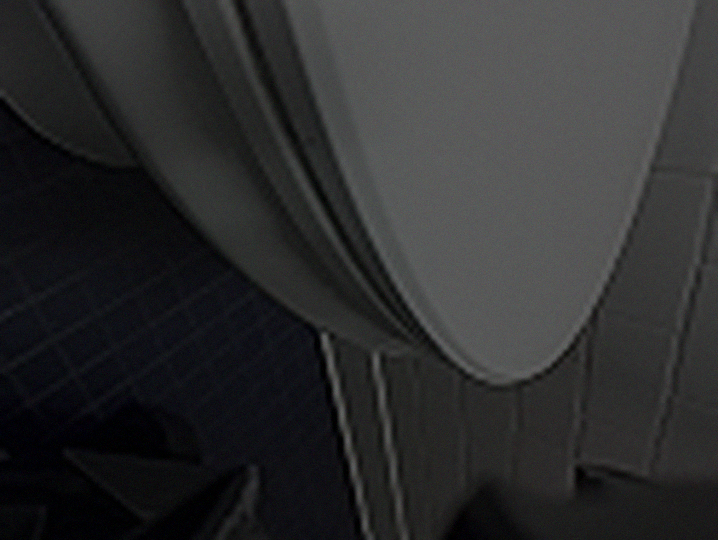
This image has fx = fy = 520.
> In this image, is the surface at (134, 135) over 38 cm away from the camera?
No
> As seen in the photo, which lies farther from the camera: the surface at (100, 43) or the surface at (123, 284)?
The surface at (123, 284)
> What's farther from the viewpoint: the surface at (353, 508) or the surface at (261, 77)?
The surface at (353, 508)
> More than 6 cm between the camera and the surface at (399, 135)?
Yes
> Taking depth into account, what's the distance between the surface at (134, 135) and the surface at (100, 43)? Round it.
About 3 cm
